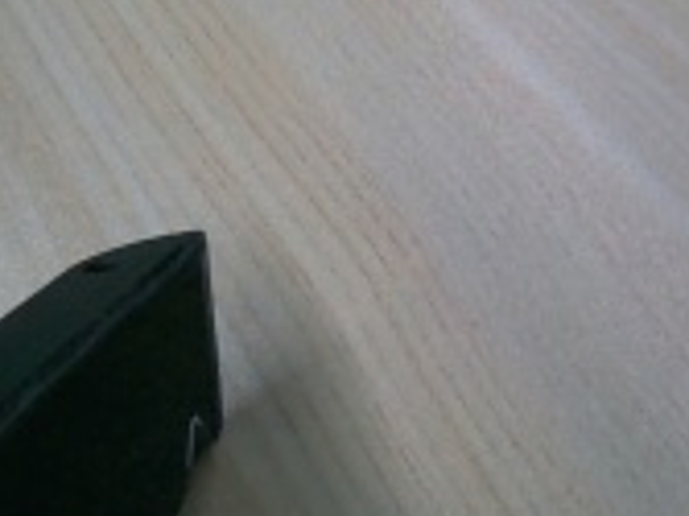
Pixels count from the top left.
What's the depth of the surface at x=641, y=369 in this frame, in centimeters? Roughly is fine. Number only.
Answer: 10
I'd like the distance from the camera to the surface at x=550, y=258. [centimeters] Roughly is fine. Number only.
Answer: 10
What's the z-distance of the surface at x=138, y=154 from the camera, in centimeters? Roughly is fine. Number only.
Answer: 12
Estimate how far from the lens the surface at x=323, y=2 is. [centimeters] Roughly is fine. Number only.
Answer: 13
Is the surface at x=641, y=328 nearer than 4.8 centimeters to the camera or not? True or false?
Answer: False
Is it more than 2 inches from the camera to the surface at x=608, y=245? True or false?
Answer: True
